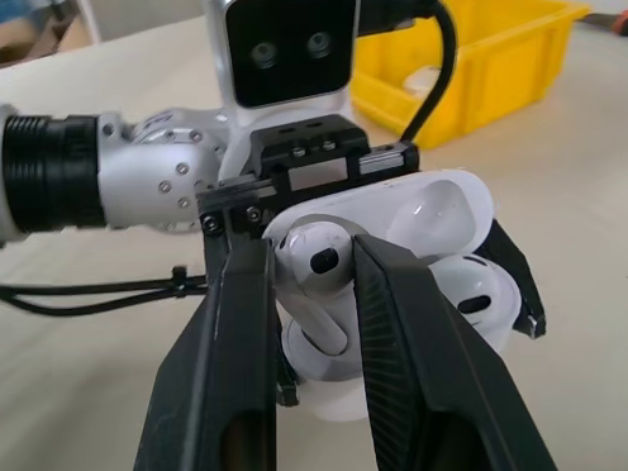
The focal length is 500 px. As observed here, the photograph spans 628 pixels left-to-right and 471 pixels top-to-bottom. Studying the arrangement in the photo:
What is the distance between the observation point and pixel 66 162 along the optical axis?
0.210m

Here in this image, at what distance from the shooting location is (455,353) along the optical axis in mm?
65

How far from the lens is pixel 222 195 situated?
6.22 inches

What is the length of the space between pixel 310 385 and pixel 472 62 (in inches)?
13.06

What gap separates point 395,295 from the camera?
0.239 ft

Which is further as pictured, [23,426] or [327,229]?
[23,426]

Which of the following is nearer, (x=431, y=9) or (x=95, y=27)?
(x=431, y=9)

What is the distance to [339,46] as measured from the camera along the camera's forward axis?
16.2 cm

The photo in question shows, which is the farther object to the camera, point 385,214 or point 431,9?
point 431,9

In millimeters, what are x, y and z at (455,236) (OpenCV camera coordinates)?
(33, 0, 120)

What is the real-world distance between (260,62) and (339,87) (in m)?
0.031

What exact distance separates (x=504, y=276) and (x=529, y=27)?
354 millimetres

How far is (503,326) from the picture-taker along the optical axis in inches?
4.96

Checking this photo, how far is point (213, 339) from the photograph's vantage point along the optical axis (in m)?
0.065

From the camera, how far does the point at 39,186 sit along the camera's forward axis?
0.208m

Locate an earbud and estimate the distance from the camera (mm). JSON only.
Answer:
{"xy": [315, 265], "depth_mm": 99}

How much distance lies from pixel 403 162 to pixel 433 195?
2.22 inches

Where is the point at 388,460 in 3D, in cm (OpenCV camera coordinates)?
(1.0, 3.2, 7.2)
